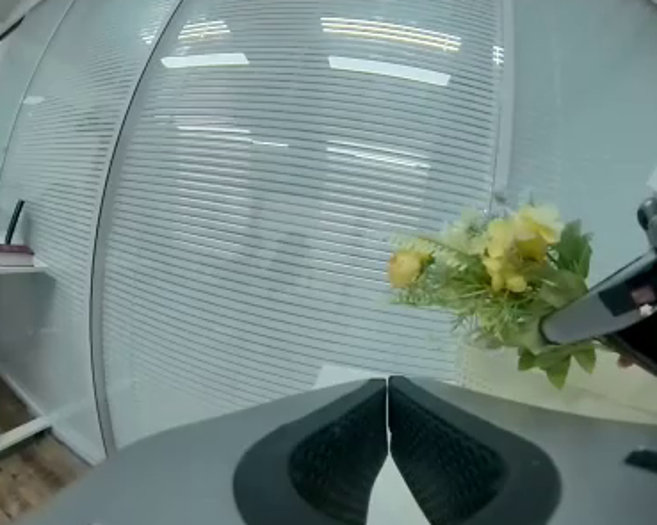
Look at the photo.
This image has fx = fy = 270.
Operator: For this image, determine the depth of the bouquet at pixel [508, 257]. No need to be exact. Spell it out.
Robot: Seventeen centimetres.
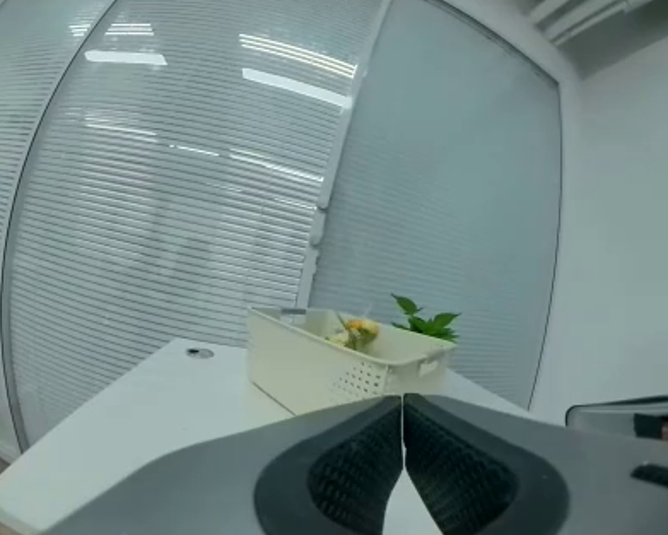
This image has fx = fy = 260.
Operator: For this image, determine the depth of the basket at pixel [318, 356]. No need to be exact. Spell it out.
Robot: Thirty-six centimetres.
